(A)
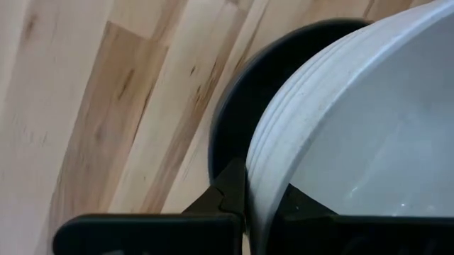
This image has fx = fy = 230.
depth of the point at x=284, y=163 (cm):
6.7
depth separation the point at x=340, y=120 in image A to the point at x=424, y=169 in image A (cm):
2.1
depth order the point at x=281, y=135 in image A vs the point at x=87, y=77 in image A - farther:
point at x=87, y=77 in image A
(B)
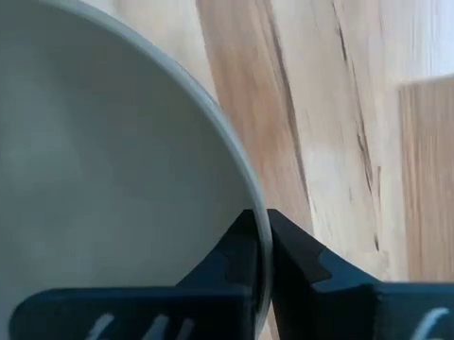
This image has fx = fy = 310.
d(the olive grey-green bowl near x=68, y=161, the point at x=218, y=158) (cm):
6.5
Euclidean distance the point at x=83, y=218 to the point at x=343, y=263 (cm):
10.7
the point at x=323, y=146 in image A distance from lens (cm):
11.3
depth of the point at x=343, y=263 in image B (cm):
6.7
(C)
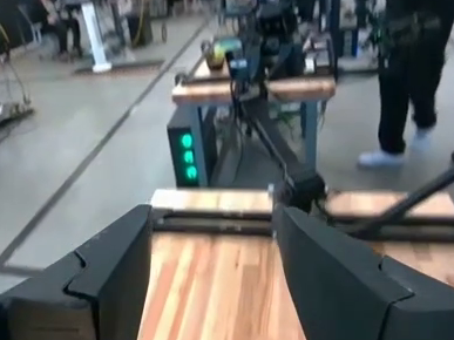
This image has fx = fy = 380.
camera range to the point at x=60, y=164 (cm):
318.8
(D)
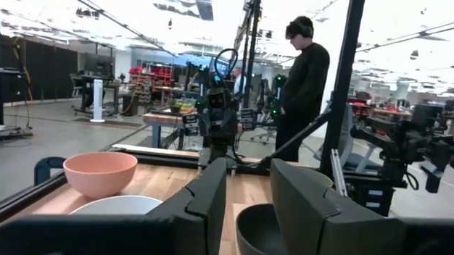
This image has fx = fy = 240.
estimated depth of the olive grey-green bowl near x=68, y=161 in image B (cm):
12.5
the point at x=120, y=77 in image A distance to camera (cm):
17.0
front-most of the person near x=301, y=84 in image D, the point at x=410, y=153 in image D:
point at x=410, y=153 in image D
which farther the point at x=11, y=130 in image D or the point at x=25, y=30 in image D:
point at x=25, y=30 in image D
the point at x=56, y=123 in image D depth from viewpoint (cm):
464.8
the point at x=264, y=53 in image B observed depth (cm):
17.5
